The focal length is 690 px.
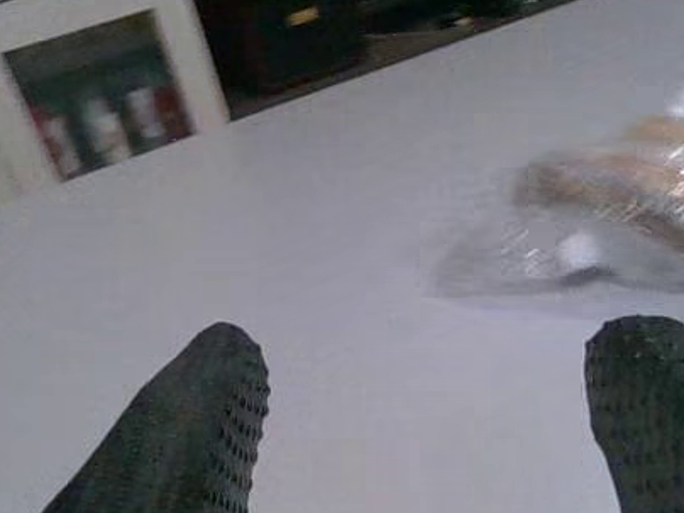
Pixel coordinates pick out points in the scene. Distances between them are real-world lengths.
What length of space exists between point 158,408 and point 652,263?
302 mm

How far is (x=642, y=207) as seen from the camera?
0.319 metres

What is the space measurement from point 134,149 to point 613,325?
123.5 cm

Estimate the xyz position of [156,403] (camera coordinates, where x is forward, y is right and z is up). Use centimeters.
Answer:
(7.8, -2.1, -1.7)

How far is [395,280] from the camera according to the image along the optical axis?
1.269ft

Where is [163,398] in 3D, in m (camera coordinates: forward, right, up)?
(0.079, -0.020, -0.016)

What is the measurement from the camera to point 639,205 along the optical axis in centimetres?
32.0

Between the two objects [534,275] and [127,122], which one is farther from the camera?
[127,122]

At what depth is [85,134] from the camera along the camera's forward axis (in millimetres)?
1199

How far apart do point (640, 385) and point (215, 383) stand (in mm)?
53

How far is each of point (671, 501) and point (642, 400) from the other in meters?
0.013

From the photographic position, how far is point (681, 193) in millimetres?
315

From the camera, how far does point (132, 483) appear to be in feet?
0.213

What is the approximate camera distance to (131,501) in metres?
0.063

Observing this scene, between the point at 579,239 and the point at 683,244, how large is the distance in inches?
1.87

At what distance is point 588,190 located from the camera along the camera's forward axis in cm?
34.0

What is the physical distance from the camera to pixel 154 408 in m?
0.077

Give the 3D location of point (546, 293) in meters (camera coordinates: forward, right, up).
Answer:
(0.341, 0.102, -0.019)

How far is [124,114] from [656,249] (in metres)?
1.072
